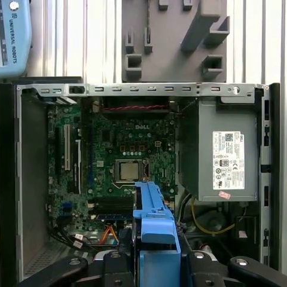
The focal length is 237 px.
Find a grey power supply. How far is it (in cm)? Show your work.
Position in the image: (228, 156)
Endpoints: (221, 110), (221, 200)
Apparent size = 200 - 110 = 90 px
Actual size: about 12.0 cm
Depth = focal length * actual size / apparent size = 237 * 12.0 / 90 = 31.6 cm
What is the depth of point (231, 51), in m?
0.469
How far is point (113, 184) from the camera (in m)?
0.449
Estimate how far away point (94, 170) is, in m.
0.451
